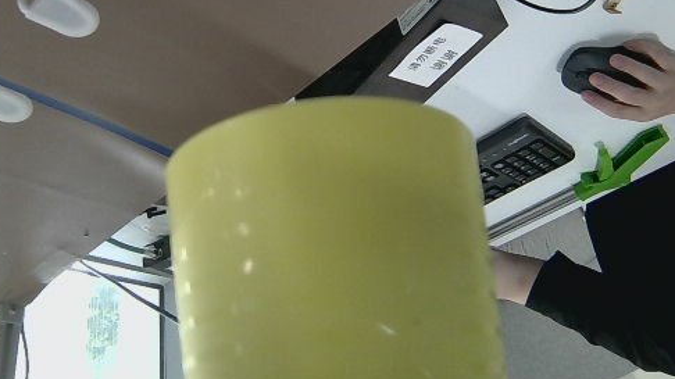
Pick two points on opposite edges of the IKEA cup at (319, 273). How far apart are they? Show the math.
Real size ≈ 5.8 cm
Endpoints: (176, 288), (489, 256)
Apparent size = √((489 - 176)² + (288 - 256)²) = 315 px
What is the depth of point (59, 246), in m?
0.700
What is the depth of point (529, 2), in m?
0.653
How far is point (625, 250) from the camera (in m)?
1.058
